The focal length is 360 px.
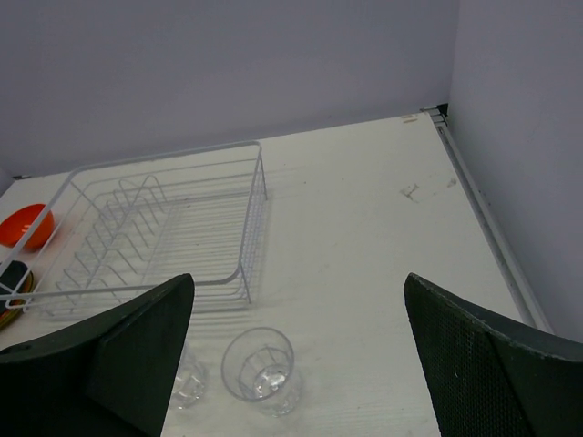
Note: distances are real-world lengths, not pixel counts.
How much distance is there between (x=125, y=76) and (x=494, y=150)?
776 millimetres

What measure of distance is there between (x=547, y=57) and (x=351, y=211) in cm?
35.0

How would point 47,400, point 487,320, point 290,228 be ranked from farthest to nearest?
1. point 290,228
2. point 487,320
3. point 47,400

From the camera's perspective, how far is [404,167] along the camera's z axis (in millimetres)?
700

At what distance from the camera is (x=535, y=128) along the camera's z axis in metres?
0.477

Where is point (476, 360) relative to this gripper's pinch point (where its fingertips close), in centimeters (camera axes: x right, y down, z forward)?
(4.5, 1.6, -6.2)

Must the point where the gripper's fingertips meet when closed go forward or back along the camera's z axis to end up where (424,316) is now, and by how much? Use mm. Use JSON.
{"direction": "back", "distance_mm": 25}

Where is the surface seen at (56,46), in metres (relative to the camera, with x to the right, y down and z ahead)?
(-0.515, -0.376, 0.751)

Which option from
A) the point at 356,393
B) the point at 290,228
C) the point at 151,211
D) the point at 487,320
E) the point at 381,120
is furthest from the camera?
the point at 381,120

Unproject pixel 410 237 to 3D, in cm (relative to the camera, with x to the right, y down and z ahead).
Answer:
(18.1, 2.1, 58.2)

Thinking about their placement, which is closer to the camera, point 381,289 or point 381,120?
point 381,289

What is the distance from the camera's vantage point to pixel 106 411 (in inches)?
3.18

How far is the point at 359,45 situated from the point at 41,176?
0.925 m

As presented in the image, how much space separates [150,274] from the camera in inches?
25.10

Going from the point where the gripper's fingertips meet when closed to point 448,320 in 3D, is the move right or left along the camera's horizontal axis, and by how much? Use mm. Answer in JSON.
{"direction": "right", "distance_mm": 45}

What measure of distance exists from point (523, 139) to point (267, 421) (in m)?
0.518

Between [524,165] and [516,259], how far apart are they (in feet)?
0.483

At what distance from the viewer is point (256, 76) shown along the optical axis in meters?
0.793

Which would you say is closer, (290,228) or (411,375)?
(411,375)

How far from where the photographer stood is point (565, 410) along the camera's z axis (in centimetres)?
5.9

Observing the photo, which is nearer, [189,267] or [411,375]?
[411,375]

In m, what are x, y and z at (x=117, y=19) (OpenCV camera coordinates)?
(-0.365, -0.411, 0.710)

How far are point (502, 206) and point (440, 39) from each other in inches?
14.95

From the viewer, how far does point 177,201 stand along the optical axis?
764 mm

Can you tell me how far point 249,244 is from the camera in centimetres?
63.9

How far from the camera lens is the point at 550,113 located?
0.439 m

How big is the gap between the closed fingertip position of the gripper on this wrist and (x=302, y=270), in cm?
43.2
